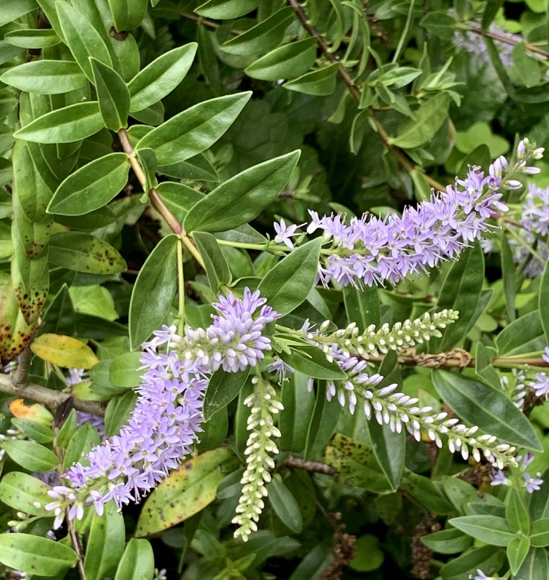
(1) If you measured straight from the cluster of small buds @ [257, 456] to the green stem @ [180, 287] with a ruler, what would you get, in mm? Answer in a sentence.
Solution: The straight-line distance between the cluster of small buds @ [257, 456] and the green stem @ [180, 287] is 71 mm.
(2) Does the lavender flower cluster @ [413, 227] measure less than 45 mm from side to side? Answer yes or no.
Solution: Yes
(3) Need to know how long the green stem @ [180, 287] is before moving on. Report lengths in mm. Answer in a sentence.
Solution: At full length, the green stem @ [180, 287] measures close to 37 mm.
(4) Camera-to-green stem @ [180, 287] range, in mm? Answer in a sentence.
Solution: From where the picture was taken, the green stem @ [180, 287] is about 335 mm away.
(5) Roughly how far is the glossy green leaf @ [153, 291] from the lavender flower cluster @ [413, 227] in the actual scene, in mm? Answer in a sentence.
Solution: Going straight from the glossy green leaf @ [153, 291] to the lavender flower cluster @ [413, 227] covers 108 mm.
